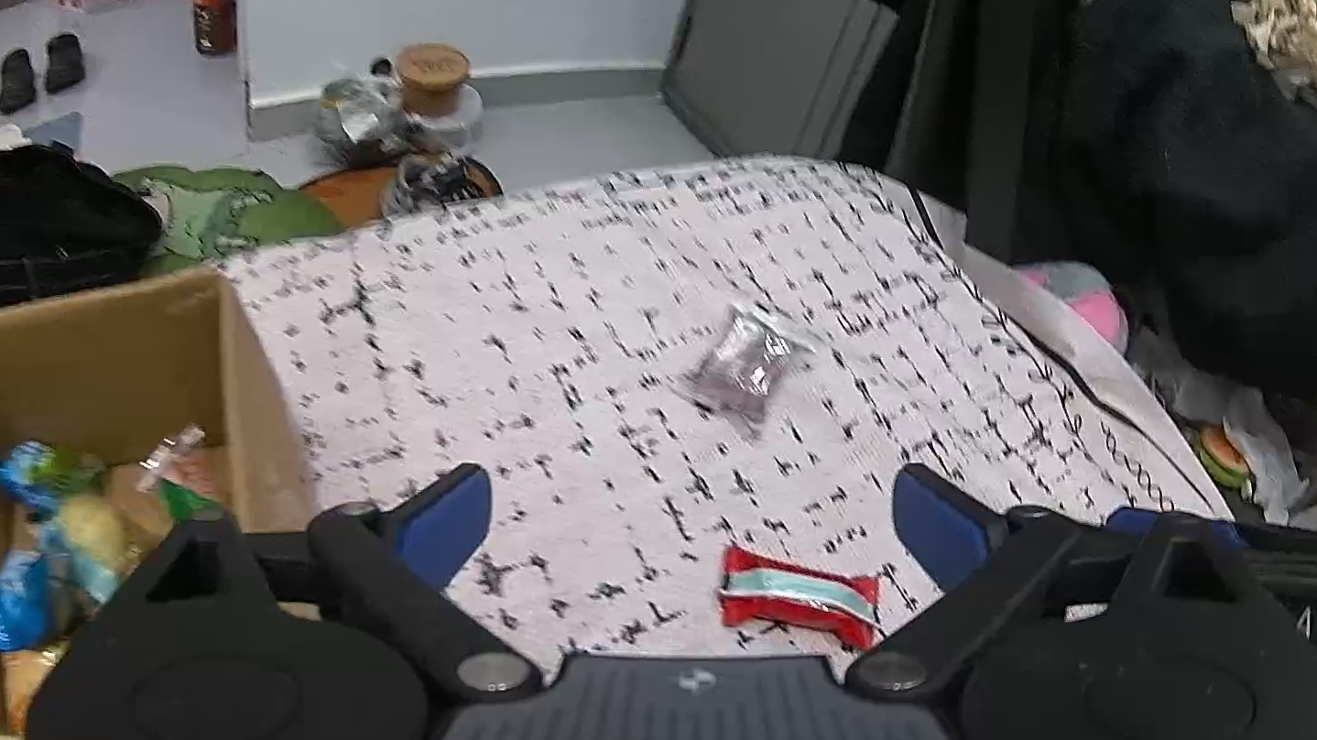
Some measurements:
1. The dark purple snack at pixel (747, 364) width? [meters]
For the dark purple snack at pixel (747, 364), the width is 0.038 meters.
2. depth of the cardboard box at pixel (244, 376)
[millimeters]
The range from the camera to the cardboard box at pixel (244, 376) is 182 millimeters.
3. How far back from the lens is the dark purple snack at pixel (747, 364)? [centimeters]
Looking through the camera, the dark purple snack at pixel (747, 364) is about 31.2 centimeters away.
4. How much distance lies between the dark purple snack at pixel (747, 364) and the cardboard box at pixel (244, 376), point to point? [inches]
The actual distance between the dark purple snack at pixel (747, 364) and the cardboard box at pixel (244, 376) is close to 8.3 inches.
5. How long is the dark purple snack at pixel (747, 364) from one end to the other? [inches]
The true length of the dark purple snack at pixel (747, 364), not its pixel size, is 2.3 inches.
